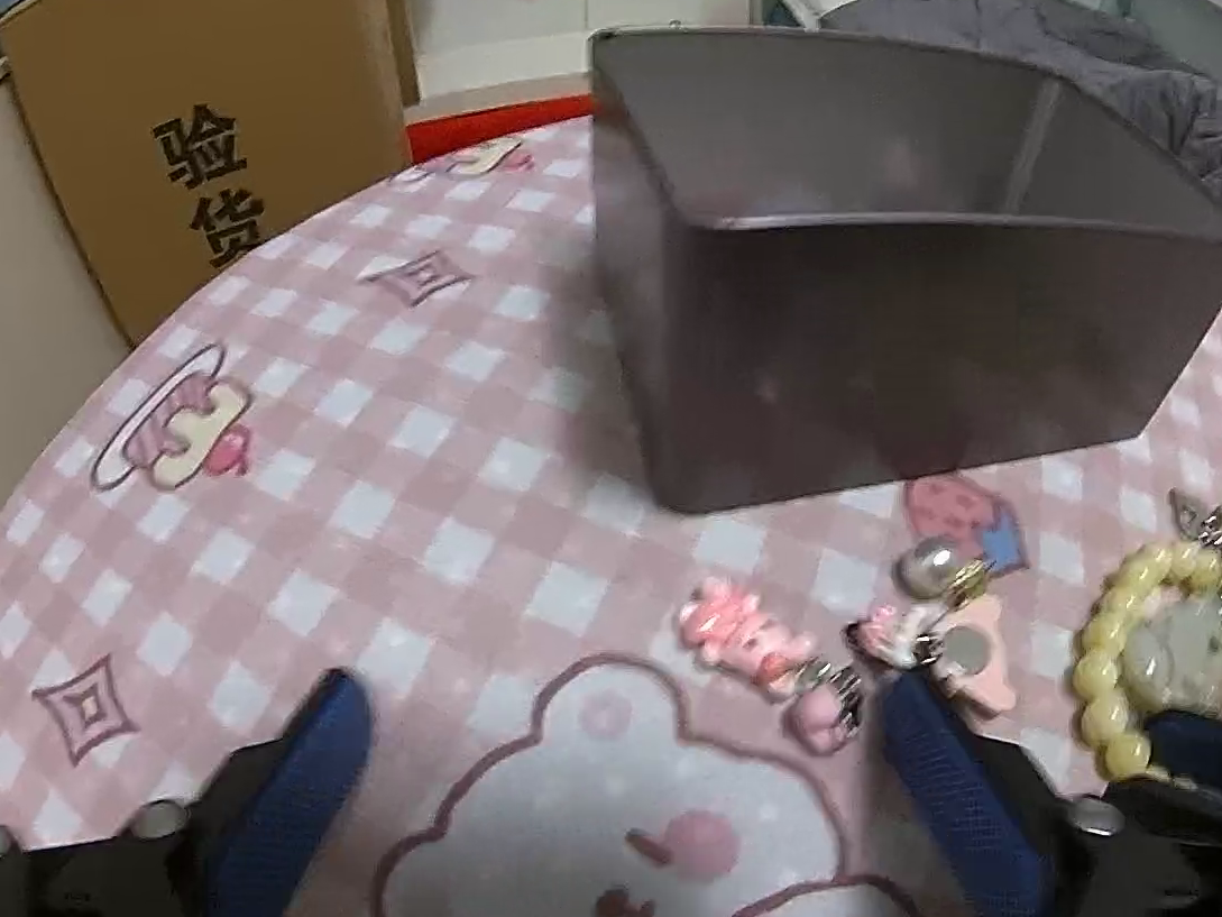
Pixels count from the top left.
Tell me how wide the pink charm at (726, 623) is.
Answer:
12 millimeters
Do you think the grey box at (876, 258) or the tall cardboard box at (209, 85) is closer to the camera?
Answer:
The grey box
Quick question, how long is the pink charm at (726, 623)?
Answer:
24 millimeters
